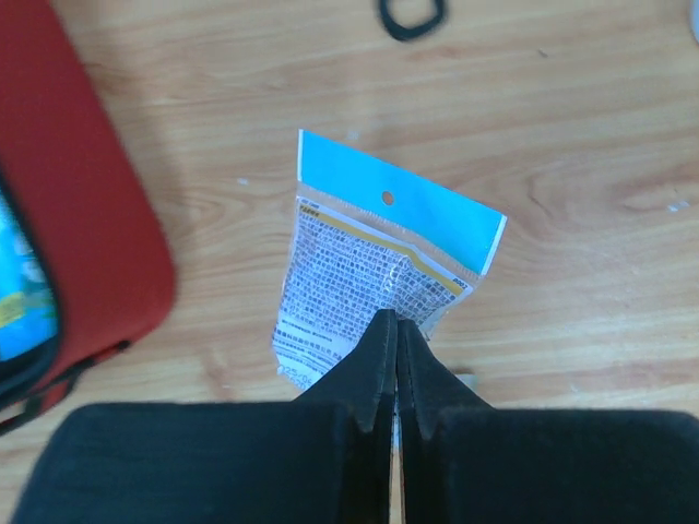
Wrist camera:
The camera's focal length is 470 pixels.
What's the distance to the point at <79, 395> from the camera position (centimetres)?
Approximately 30.8 centimeters.

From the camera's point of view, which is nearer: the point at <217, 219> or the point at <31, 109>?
The point at <31, 109>.

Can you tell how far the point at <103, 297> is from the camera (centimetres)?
Approximately 22.2 centimeters.

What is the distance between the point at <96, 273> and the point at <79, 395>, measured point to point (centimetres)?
Approximately 12.9 centimeters.

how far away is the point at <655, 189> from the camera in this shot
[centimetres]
Approximately 21.5 centimeters.

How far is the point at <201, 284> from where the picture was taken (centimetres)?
Approximately 27.7 centimeters.

